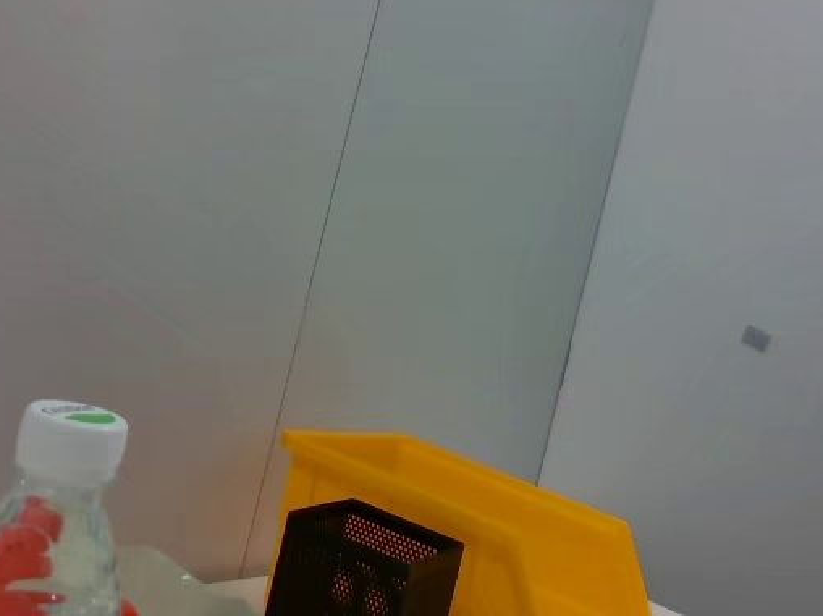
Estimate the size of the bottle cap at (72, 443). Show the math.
Real span ≈ 3.1 cm
Edge pixels: (19, 430), (121, 456)
Span in the image = sqrt((121 - 19)^2 + (456 - 430)^2) = 105 px
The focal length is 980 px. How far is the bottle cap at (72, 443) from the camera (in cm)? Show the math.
Distance from the camera = focal length * real span / span in the image = 980 * 3.1 / 105 = 28.9 cm
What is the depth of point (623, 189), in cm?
108.0
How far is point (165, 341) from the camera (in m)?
0.624
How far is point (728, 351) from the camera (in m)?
1.060
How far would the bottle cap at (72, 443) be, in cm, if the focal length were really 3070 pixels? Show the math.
Distance from the camera = focal length * real span / span in the image = 3070 * 3.1 / 105 = 90.6 cm
